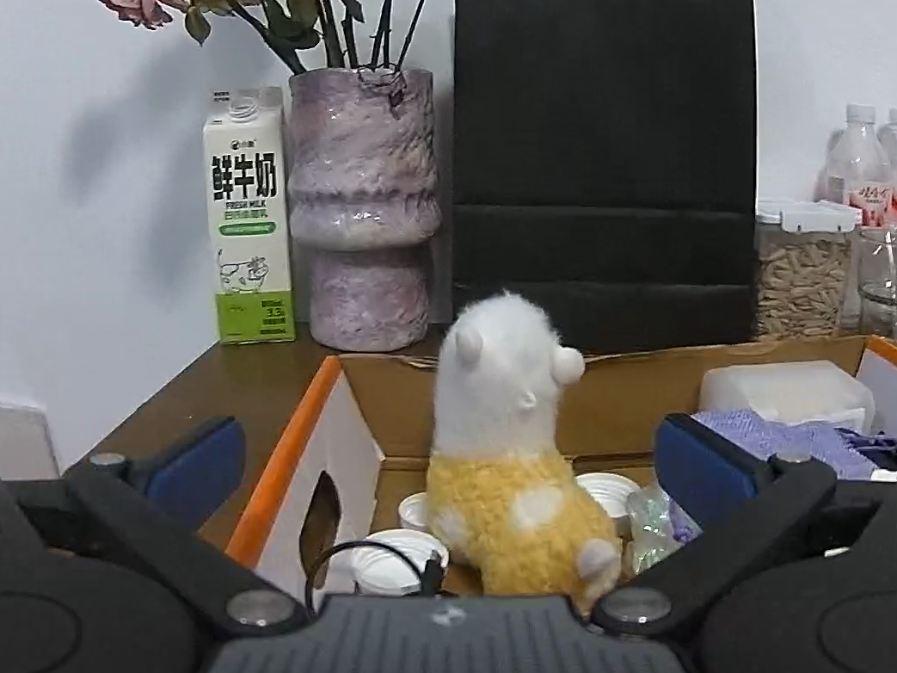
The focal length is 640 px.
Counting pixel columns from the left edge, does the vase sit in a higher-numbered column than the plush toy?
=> no
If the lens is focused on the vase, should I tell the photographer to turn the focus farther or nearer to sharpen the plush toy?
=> nearer
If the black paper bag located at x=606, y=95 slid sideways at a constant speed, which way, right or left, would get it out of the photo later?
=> left
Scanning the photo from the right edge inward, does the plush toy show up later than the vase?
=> no
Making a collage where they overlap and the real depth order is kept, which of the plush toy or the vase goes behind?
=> the vase
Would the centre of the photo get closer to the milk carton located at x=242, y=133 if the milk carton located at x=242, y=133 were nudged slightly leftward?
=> no
